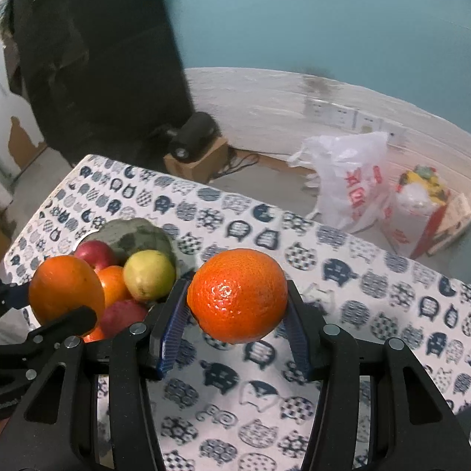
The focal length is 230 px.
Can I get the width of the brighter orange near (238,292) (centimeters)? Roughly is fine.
4 centimeters
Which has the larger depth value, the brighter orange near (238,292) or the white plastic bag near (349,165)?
the white plastic bag
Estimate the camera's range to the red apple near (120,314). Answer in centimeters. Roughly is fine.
22 centimeters
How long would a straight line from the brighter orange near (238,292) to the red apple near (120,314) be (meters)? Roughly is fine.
0.20 meters
